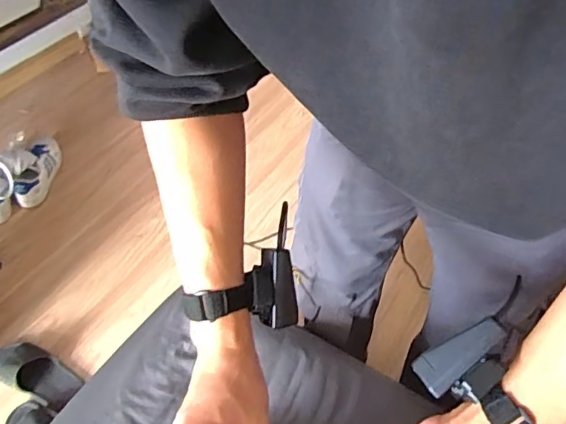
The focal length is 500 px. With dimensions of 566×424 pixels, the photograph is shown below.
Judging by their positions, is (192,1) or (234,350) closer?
(192,1)

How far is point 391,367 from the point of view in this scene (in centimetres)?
131.2

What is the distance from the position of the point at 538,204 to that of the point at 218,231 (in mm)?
247

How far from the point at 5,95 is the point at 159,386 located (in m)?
1.456

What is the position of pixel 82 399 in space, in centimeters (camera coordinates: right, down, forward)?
(-32.7, 30.9, 86.7)

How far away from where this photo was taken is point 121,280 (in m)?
1.457

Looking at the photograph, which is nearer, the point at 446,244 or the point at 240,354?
the point at 240,354

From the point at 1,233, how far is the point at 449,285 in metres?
1.367

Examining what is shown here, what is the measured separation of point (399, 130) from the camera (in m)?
0.319

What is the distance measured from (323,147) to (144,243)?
998 mm

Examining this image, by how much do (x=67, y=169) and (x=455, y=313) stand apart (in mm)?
1362

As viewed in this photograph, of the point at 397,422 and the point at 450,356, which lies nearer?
the point at 450,356

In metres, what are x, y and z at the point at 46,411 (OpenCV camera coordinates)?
(-0.554, 0.470, 1.249)

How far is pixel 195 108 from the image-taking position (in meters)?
0.397

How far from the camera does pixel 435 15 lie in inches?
7.91

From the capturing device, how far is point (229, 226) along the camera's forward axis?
0.432m

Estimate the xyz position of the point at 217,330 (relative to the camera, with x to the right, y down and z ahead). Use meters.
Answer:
(-0.051, 0.096, 0.415)

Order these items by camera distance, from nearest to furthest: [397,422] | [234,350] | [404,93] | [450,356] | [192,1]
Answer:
[404,93]
[192,1]
[450,356]
[234,350]
[397,422]

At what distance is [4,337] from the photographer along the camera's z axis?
135.9 cm

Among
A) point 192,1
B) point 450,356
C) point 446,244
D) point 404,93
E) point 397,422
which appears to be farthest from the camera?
point 397,422

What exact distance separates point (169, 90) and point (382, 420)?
674mm

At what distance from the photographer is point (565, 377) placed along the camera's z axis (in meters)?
0.322

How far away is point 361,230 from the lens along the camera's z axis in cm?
71.6
